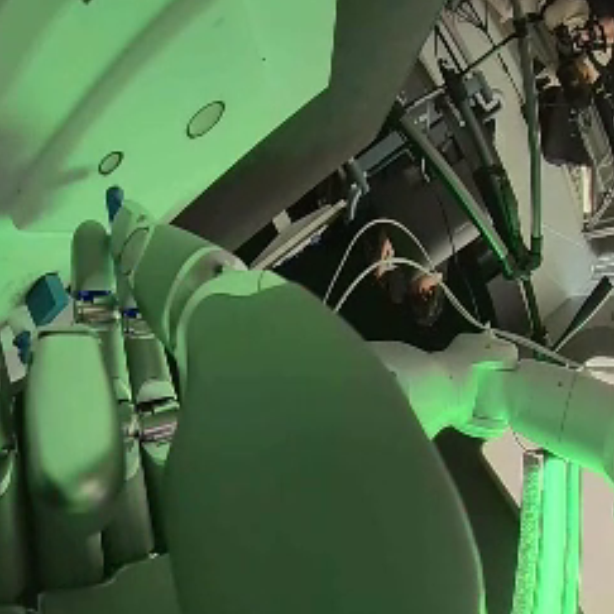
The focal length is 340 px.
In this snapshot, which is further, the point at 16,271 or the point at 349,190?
the point at 349,190

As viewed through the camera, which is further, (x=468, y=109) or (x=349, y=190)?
(x=349, y=190)

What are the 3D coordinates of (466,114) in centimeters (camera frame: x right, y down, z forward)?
(33.5, -30.8, 64.2)

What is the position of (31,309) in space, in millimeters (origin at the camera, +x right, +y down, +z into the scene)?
(-154, -2, 150)

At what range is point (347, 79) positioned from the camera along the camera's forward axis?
0.275 meters

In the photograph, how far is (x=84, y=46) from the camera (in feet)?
0.248

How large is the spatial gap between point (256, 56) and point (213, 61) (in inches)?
1.33

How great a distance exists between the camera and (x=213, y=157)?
211mm

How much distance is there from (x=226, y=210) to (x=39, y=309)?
23.9 cm

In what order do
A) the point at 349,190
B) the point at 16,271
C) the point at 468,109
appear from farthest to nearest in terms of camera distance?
the point at 349,190
the point at 468,109
the point at 16,271

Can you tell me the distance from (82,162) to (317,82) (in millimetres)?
179

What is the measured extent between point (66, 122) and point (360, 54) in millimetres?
223

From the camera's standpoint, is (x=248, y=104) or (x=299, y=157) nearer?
(x=248, y=104)

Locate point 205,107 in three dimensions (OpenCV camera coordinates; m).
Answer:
(-0.045, -0.079, 0.151)

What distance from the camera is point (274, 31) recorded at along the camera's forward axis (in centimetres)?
14.5

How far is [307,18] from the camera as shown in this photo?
156 millimetres

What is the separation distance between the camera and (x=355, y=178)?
1.286 metres

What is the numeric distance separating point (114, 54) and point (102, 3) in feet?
0.062

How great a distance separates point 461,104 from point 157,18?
2.314 ft

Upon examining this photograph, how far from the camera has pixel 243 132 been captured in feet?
0.708

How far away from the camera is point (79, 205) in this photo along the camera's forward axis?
0.433 feet

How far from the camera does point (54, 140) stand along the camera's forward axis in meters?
0.093

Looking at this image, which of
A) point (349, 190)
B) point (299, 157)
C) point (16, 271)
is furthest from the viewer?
point (349, 190)
